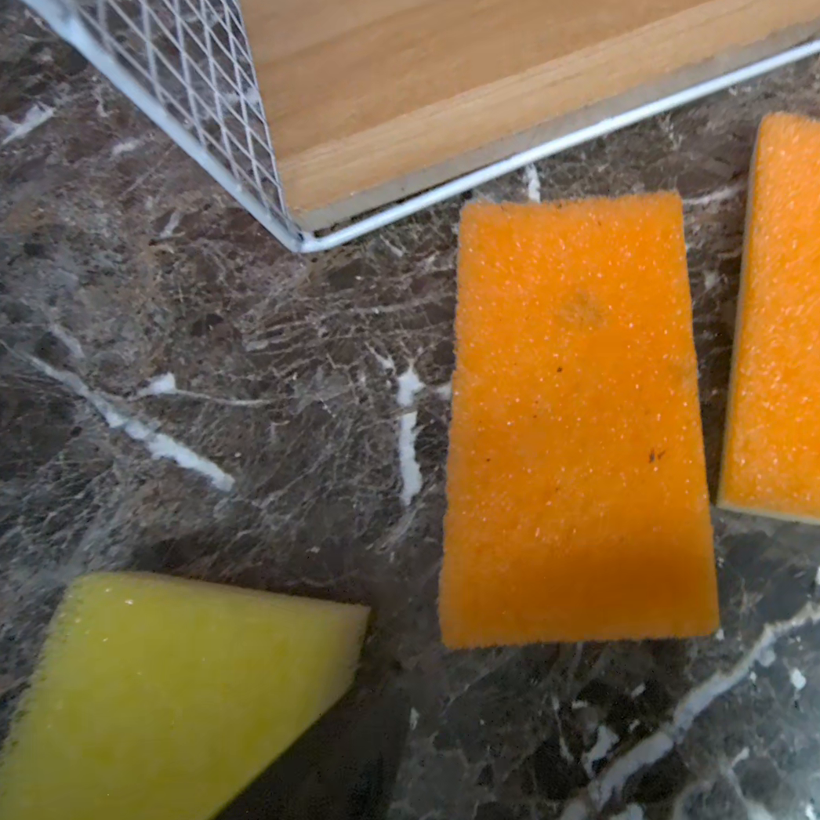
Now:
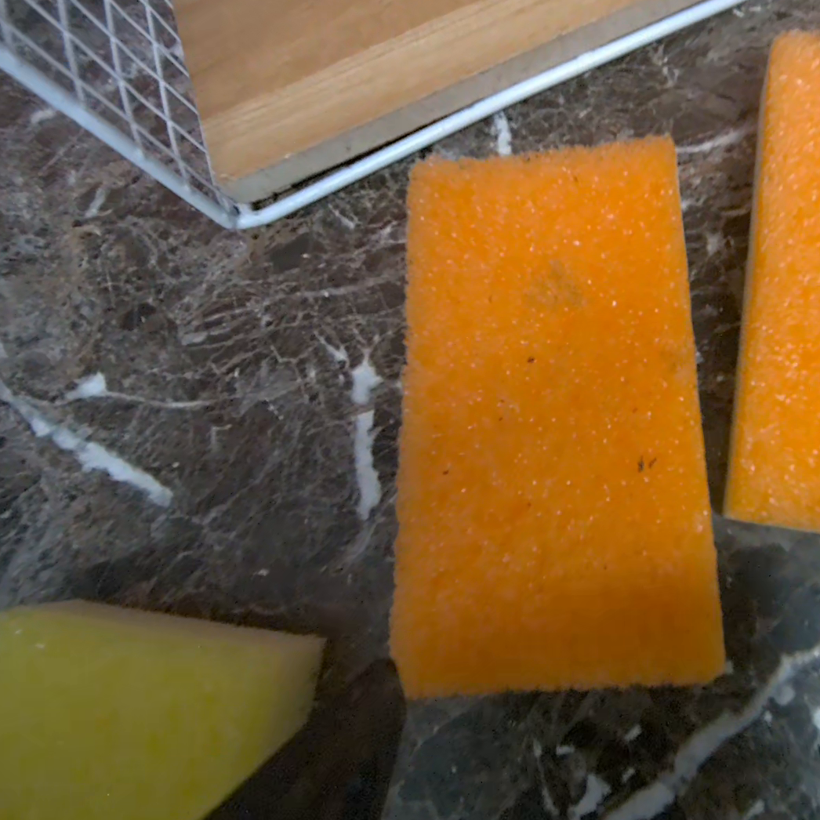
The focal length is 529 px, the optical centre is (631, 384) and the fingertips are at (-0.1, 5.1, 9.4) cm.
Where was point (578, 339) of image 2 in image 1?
[600, 354]
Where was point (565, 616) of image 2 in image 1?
[587, 579]
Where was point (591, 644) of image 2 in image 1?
[609, 603]
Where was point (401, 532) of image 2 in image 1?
[449, 510]
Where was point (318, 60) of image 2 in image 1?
[380, 115]
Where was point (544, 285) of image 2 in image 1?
[572, 309]
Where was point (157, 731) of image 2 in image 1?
[233, 675]
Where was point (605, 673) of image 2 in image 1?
[620, 626]
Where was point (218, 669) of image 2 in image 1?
[289, 622]
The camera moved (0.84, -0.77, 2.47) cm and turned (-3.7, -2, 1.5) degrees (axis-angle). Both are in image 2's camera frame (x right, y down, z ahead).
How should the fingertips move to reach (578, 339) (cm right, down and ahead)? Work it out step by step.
Match in image 1: (600, 354)
Lens distortion: small
With the camera's turn undone = (600, 354) rotated by (3.7, 2, -1.5) degrees = (617, 320)
Shift in x = 617 - 578 = 39 px
Pixels from centre = 617 - 631 = -14 px
Depth = (focal length * move right - pixels from centre * move ahead) / shift = (529 * 0.84 - (-14) * 2.47) / 39 = (444.36 - (-34.58)) / 39 = 478.94 / 39 = 12.3 cm
Right of the camera = (x - centre x) * depth / focal length = (578 - 631) * 12.3 / 529 = -1.2 cm
Down from the camera = (y - centre y) * depth / focal length = (339 - 384) * 12.3 / 529 = -1.0 cm
From the fingertips = (right, down, depth) - fingertips = (-1.2, -1.0, 12.3) - (-0.1, 5.1, 9.4) = (-1.1, -6.1, 2.9) cm
Between the fingers? no
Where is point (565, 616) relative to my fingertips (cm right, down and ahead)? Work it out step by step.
Match in image 1: (587, 579)
Lens distortion: small
With the camera's turn undone = (587, 579) rotated by (3.7, 2, -1.5) degrees = (611, 541)
Shift in y = 541 - 616 = -75 px
Pixels from centre = 541 - 384 = 157 px
Depth = (focal length * move down - pixels from centre * move ahead) / shift = (529 * (-0.77) - 157 * 2.47) / (-75) = (-407.33 - 387.79) / (-75) = -795.12 / (-75) = 10.6 cm
Right of the camera: about -1.3 cm
Down from the camera: about 4.3 cm
From the fingertips = (right, down, depth) - fingertips = (-1.3, 4.3, 10.6) - (-0.1, 5.1, 9.4) = (-1.2, -0.8, 1.2) cm
Between the fingers? maybe
